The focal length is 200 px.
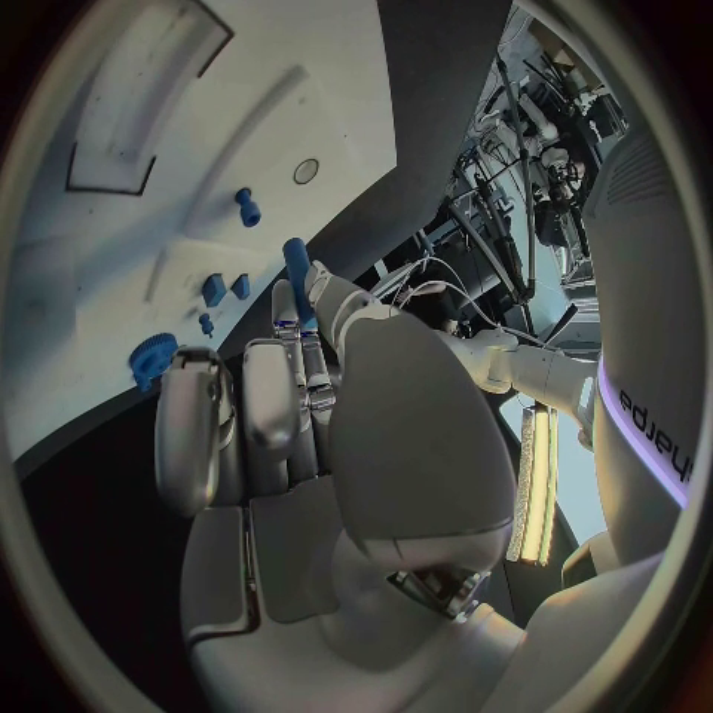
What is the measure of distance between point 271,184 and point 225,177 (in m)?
0.04

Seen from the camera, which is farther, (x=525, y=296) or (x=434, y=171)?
(x=525, y=296)

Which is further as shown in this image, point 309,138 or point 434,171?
point 434,171

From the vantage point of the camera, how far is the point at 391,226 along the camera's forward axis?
0.39 meters

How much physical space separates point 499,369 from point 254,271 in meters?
0.49

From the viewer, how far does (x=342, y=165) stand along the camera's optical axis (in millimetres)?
147

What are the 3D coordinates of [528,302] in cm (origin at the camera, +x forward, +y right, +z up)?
(51.5, 60.5, 14.8)

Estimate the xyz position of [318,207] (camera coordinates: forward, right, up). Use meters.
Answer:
(0.183, -0.033, 0.123)

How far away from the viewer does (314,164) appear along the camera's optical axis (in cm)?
12.5

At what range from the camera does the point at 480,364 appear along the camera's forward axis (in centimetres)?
39.3

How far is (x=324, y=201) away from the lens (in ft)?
0.59

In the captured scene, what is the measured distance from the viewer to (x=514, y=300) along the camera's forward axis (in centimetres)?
52.2

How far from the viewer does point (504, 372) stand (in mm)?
376

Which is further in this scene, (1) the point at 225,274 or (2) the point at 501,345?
(2) the point at 501,345

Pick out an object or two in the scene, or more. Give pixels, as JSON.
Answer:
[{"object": "short blue cylindrical peg", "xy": [297, 268]}]

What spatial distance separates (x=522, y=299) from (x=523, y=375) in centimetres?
32.2

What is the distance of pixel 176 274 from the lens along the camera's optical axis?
118 millimetres

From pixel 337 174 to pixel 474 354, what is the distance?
393 mm
